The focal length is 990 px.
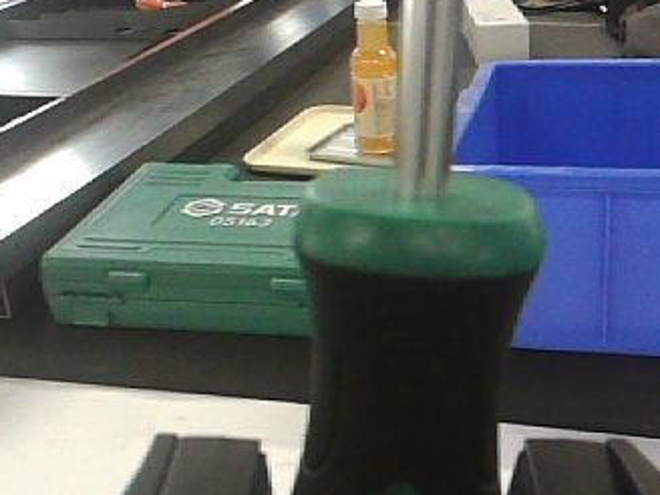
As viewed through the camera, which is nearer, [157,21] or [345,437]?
[345,437]

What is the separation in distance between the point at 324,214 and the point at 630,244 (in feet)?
2.372

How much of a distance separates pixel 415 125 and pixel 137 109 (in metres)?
1.503

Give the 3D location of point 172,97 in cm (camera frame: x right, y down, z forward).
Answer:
(-24.7, -23.6, 158.8)

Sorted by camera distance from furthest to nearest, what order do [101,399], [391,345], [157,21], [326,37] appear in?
[157,21] → [326,37] → [101,399] → [391,345]

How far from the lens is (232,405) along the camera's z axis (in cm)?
88.5

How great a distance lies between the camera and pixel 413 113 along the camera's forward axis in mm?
87

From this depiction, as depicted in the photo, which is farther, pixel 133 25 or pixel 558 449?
pixel 133 25

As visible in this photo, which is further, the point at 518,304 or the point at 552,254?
the point at 552,254

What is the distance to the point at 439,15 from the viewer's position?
85mm

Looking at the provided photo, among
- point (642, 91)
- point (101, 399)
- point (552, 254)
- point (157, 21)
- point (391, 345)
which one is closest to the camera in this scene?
point (391, 345)

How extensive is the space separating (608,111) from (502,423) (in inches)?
15.85

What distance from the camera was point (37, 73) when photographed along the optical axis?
2320 mm

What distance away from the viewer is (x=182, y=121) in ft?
4.138

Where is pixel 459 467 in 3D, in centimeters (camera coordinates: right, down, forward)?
(1.3, 2.2, 9.9)

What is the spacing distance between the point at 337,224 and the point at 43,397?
2.907ft

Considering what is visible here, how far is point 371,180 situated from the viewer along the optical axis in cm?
9.5

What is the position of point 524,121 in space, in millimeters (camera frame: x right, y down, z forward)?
(212, -137, 1074)

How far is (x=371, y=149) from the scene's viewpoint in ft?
4.330

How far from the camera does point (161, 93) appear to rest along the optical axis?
162.6 cm

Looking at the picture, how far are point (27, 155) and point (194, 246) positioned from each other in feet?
1.804

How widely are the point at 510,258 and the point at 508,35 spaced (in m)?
1.641

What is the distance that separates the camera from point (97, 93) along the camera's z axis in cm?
161.3
